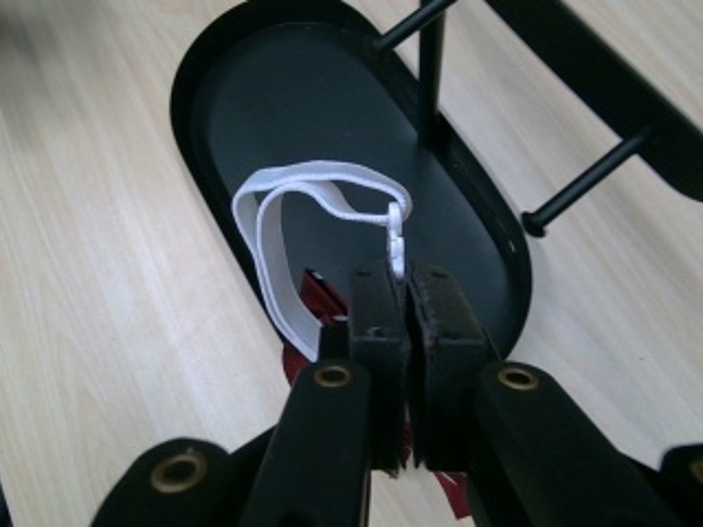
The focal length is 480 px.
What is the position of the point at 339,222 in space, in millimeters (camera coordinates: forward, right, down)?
(318, -8, -27)

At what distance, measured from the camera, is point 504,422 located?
0.06 m

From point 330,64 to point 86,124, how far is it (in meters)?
0.19

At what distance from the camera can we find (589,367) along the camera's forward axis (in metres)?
0.28

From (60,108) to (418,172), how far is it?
0.28 m

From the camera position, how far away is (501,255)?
300mm

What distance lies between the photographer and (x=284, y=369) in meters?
0.30

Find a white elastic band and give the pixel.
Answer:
(271,260)

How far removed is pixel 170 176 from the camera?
34.1 centimetres

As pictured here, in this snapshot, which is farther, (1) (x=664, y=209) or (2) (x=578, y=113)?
(2) (x=578, y=113)

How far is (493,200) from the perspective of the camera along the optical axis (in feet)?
0.98

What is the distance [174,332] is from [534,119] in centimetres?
27.9

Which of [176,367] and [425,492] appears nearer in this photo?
[425,492]

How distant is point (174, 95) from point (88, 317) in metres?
0.16

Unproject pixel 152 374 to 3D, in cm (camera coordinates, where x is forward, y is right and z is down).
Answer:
(31.1, -13.0, 7.3)

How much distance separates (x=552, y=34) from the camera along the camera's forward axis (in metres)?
0.13

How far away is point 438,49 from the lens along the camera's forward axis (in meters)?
0.22

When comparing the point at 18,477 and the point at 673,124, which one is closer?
the point at 673,124
